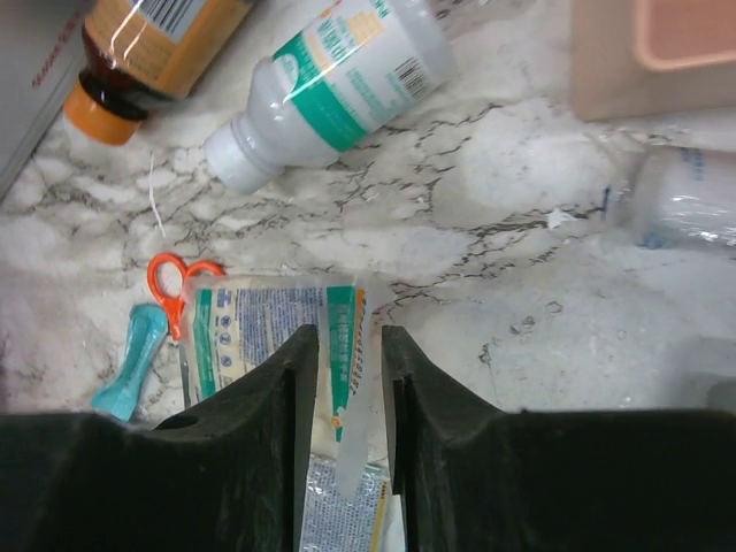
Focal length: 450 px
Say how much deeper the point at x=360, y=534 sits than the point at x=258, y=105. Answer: around 0.071 m
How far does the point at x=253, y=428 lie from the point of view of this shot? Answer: around 0.069 m
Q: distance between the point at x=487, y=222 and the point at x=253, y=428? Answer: around 0.145 m
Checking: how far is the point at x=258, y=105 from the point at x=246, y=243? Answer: around 0.077 m
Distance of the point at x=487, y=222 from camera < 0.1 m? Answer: nope
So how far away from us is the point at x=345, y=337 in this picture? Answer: around 0.209 m
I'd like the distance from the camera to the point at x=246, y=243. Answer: around 0.222 m
